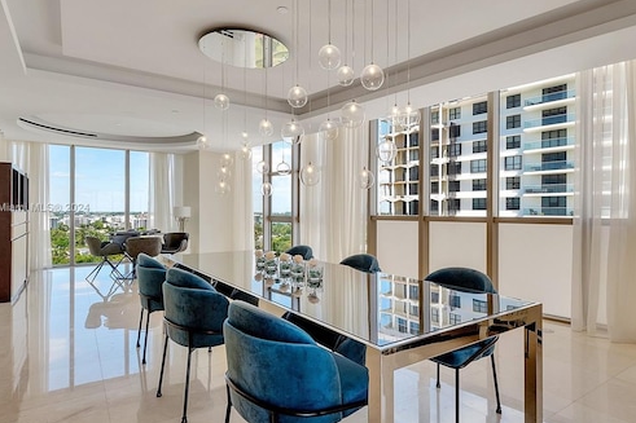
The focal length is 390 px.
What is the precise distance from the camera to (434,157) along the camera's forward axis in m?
5.85

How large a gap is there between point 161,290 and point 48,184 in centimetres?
767

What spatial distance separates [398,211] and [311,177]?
2.89 meters

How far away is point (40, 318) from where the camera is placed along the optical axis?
4745mm

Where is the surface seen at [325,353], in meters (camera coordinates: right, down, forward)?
(0.03, 0.56, 1.53)

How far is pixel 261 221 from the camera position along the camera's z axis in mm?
9544

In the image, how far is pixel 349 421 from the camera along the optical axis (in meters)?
2.48

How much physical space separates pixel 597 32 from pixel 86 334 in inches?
216

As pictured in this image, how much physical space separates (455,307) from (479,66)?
2.77m

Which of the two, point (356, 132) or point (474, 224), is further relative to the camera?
point (356, 132)

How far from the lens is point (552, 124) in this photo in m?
4.55

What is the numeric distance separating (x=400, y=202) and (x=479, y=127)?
5.77 ft

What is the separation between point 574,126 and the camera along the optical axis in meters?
4.30

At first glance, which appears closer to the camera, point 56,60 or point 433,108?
point 56,60

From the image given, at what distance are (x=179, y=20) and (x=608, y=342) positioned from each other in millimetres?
5065

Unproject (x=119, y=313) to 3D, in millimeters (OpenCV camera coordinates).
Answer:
(-2440, 1266, 4936)

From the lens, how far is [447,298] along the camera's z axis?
2.24 m

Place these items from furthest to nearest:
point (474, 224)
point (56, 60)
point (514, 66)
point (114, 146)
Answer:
point (114, 146)
point (474, 224)
point (56, 60)
point (514, 66)

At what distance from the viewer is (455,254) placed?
5495 millimetres

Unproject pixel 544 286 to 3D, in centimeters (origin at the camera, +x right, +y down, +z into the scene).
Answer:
(277, 92, 458)

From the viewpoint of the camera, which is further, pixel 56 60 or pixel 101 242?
pixel 101 242

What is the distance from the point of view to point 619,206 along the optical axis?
3.82 meters

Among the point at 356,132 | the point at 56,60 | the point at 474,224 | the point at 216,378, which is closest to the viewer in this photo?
the point at 216,378
